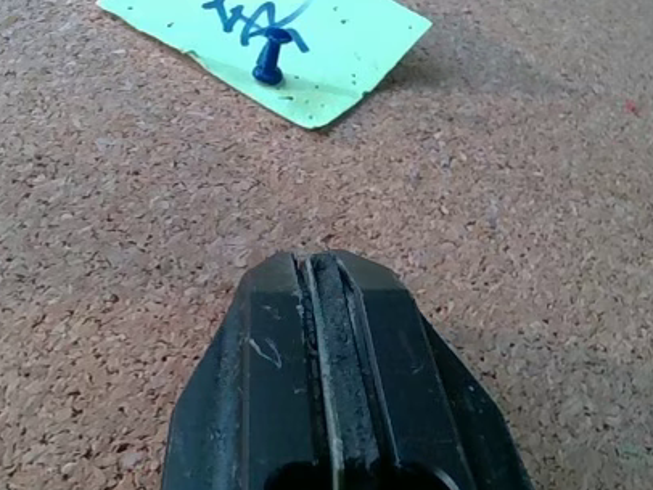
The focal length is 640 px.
dist the blue pushpin at 269,61 to the surface at 365,84 (millimetres) ... 26
the surface at 272,105 z distance from camera (millimetres) ... 148
straight-line distance the surface at 634,270 to the surface at 272,105 (millimetres) ... 86
distance from camera to the surface at 472,320 (millimetres) ... 119
camera range to the blue pushpin at 269,61 (millimetres) ... 153
point-to-point distance the surface at 365,347–the surface at 301,318 (millimetres) ... 9
estimated depth of the surface at 84,405 (millimetres) ... 91
